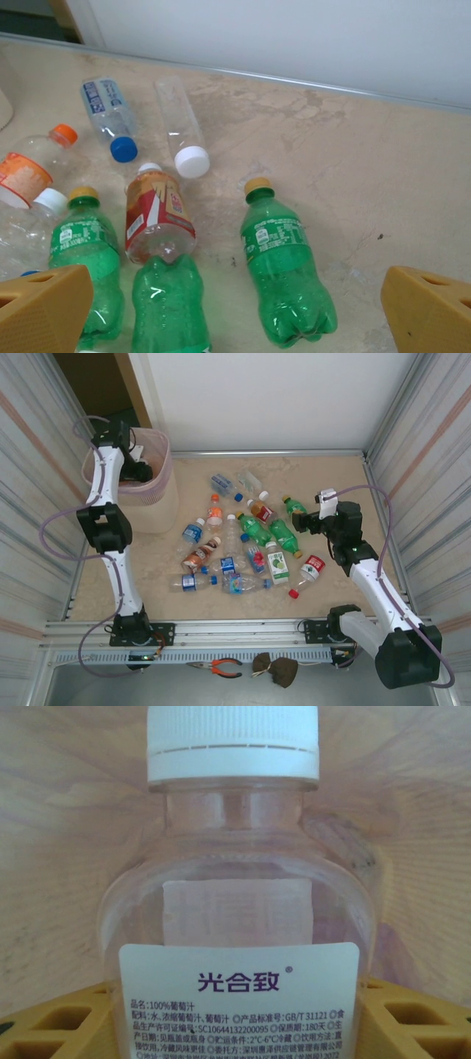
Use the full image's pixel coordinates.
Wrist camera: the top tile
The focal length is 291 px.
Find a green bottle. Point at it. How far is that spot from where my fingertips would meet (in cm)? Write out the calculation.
Where the fingertips would meet: at (235, 279), depth ≈ 9.4 cm
Green bottle: at (287, 272), depth ≈ 24.1 cm
Forward = object depth - fingertip depth = 24.1 - 9.4 = 14.7 cm
Right of the fingertips ≈ 4.4 cm
Down from the fingertips ≈ 4.8 cm
Total distance = sqrt(forward^2 + right^2 + down^2) = sqrt(14.7^2 + 4.4^2 + 4.8^2) = 16.1 cm
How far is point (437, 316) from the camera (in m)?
0.069
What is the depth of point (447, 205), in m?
0.336
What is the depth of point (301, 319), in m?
0.219
